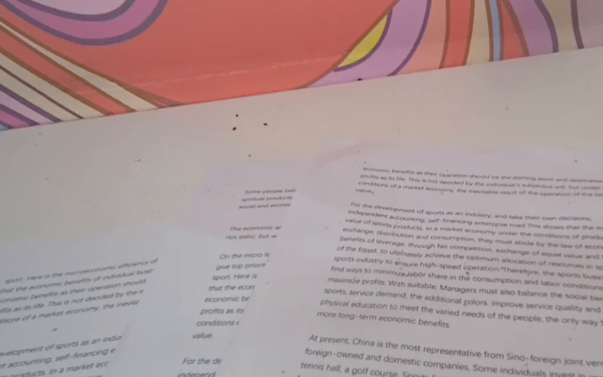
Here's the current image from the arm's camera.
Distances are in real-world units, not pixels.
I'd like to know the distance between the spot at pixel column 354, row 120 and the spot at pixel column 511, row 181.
about 0.119 metres
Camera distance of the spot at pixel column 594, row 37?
about 0.404 metres
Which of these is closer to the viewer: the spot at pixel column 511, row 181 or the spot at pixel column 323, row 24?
the spot at pixel column 511, row 181
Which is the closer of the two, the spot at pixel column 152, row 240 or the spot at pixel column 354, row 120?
the spot at pixel column 152, row 240
